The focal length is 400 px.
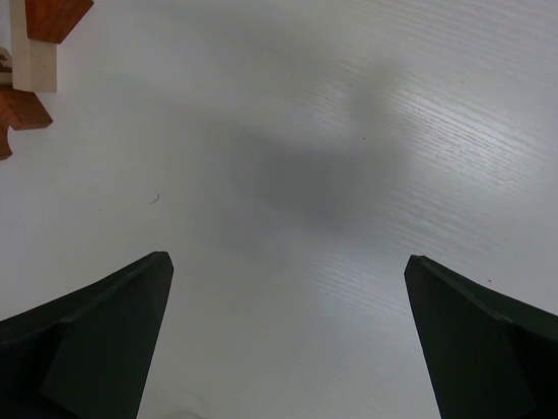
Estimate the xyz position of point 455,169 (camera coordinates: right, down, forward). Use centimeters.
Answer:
(11.5, -2.6, 25.5)

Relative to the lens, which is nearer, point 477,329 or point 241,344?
point 477,329

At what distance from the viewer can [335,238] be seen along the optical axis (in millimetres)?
285

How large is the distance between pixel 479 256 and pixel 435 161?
0.07 metres

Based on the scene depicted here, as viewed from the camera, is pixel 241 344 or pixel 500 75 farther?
pixel 241 344

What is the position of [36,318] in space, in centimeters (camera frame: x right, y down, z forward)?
(-5.3, 2.3, 8.7)

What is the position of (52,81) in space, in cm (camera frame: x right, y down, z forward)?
(-16.6, -9.4, 29.5)

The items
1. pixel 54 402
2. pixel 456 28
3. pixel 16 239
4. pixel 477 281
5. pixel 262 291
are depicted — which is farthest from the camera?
pixel 16 239

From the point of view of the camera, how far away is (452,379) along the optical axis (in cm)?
10.5

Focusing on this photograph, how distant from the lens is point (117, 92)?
0.29 meters

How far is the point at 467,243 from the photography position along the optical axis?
26.6 cm

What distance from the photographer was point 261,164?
282mm

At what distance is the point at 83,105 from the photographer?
298 millimetres

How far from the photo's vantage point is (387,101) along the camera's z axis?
253 millimetres

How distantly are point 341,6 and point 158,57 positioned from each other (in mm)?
127

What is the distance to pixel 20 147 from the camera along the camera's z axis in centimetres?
31.9

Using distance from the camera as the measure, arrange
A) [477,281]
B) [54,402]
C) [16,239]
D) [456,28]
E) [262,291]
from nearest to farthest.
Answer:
1. [54,402]
2. [456,28]
3. [477,281]
4. [262,291]
5. [16,239]

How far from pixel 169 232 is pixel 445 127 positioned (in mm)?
212

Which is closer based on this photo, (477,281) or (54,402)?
(54,402)

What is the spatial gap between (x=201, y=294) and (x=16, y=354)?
0.840ft

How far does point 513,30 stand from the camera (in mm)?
228

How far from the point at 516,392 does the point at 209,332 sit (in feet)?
0.92

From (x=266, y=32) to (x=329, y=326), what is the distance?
21.4 centimetres
